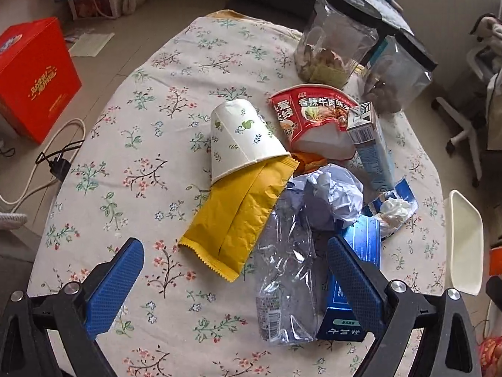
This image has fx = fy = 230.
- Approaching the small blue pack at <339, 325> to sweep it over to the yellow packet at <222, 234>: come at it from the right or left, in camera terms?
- right
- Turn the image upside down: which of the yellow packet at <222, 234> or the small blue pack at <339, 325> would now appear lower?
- the yellow packet
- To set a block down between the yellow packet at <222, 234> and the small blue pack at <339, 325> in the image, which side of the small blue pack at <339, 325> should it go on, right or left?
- left
